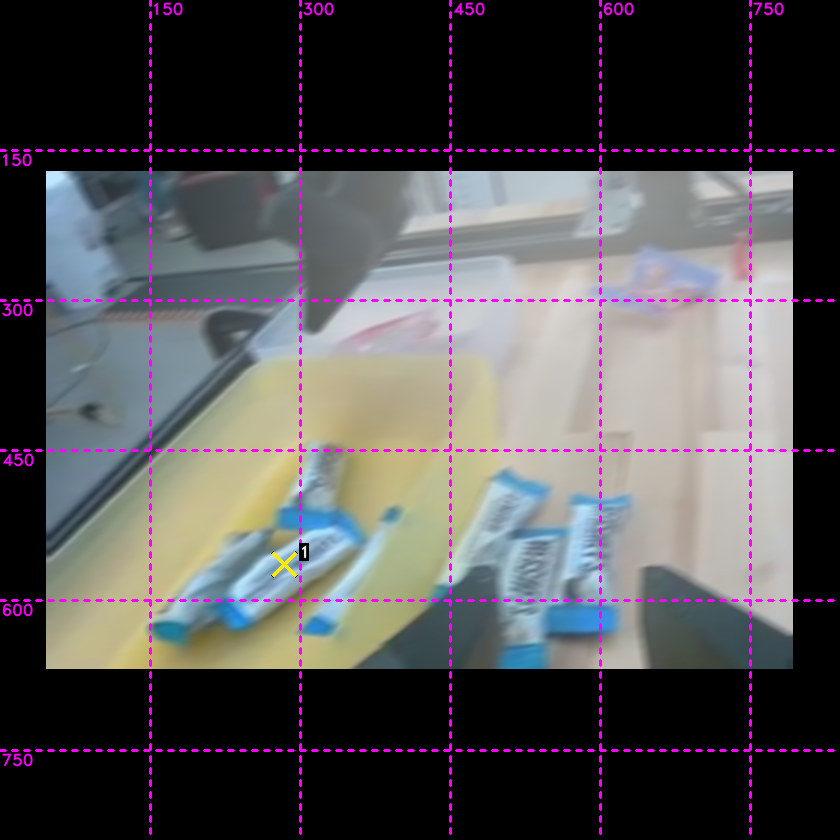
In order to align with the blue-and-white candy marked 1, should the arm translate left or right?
Left.
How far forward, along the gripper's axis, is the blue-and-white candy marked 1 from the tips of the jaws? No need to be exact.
About 9 inches.
